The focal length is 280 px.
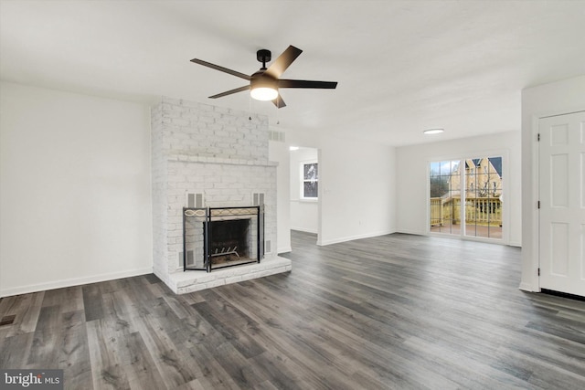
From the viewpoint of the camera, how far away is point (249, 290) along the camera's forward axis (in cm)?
369

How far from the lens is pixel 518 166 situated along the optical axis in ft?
20.8

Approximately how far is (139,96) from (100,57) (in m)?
1.15

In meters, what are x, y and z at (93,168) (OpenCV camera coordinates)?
(-2.84, -0.38, 4.03)

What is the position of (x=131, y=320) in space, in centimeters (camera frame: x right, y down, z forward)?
(-163, 127, 286)

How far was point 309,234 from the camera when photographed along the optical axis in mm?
8297

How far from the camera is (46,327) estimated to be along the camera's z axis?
8.88 feet

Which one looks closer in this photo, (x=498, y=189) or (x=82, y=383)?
(x=82, y=383)

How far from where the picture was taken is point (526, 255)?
3680 mm

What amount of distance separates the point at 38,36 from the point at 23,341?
2.64 m

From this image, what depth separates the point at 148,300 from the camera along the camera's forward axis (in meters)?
3.38

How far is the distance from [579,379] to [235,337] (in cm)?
255

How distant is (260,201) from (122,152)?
7.25ft

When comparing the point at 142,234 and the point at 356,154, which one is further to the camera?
the point at 356,154

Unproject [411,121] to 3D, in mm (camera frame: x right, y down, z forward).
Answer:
(2287, -1402, 5410)

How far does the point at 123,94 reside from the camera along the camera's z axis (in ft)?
12.8

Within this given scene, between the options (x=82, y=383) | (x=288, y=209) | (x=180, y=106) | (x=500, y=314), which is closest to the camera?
(x=82, y=383)

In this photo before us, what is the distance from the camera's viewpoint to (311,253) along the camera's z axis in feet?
19.1

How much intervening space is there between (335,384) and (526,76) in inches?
151

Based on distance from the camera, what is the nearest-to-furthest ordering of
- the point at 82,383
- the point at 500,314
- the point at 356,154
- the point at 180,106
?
the point at 82,383 < the point at 500,314 < the point at 180,106 < the point at 356,154

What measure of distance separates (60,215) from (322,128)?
4.70 m

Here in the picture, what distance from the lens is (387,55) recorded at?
278 centimetres

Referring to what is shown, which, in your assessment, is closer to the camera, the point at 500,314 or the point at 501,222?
the point at 500,314
